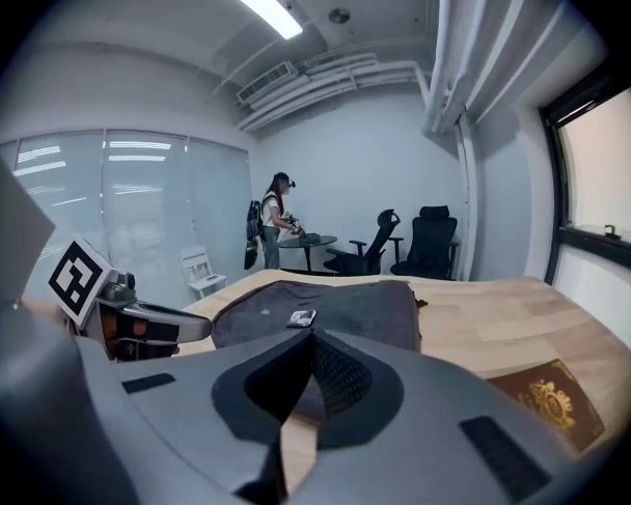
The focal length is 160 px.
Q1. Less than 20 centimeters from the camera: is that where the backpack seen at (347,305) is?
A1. No

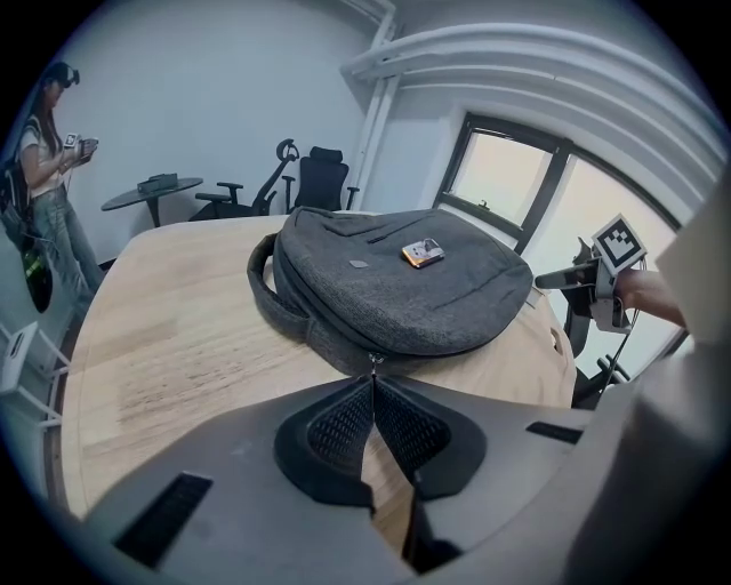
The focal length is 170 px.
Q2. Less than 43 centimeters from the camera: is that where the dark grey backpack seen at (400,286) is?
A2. Yes

